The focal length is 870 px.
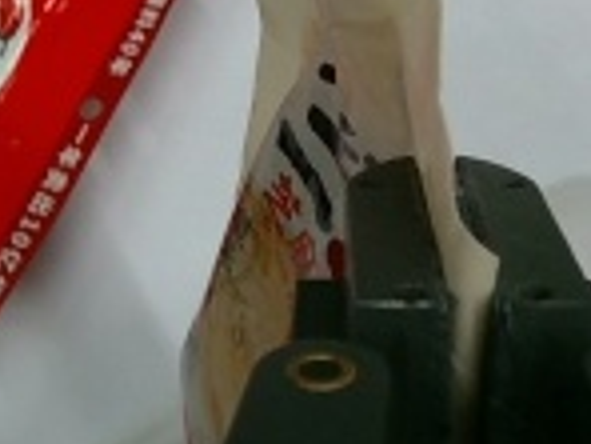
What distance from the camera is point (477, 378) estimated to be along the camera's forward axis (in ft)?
0.267

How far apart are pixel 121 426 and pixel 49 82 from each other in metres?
0.118

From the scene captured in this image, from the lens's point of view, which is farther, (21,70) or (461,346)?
(21,70)

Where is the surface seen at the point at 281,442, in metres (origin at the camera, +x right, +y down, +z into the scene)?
(-0.001, 0.016, 0.063)

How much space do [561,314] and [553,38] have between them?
320 mm

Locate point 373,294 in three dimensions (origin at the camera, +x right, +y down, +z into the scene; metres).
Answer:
(0.007, 0.006, 0.077)

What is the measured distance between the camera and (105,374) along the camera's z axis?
0.299 m

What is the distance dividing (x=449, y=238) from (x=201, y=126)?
252 millimetres

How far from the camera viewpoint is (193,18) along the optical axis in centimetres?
33.8

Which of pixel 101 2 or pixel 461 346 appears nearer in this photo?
pixel 461 346

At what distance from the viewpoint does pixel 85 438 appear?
0.961 ft

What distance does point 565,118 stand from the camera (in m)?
0.361

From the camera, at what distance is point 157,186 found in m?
0.319

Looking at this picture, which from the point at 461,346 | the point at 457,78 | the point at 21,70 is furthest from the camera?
the point at 457,78

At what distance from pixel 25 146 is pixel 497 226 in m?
0.230

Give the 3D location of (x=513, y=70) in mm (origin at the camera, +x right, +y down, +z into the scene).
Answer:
(93, -65, 362)

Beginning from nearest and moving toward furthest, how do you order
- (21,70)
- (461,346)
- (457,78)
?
(461,346)
(21,70)
(457,78)

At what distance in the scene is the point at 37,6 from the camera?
0.313 m

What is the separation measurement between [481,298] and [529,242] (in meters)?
0.010

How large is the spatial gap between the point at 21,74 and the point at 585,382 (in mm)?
268

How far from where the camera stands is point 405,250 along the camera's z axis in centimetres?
8.5

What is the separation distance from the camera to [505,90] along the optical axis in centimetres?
35.8
